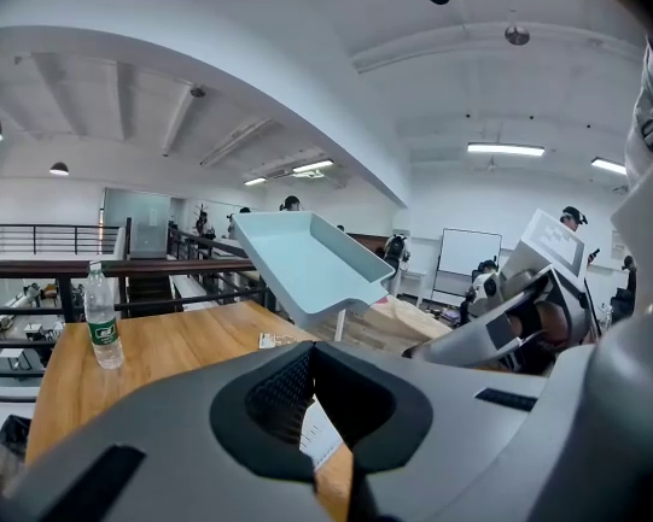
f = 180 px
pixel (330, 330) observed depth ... 2.4m
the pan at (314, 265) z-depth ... 0.3m
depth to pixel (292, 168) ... 4.2m
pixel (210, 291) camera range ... 2.4m
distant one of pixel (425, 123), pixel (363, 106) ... Pixel (425, 123)
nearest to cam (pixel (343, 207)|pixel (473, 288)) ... Pixel (473, 288)
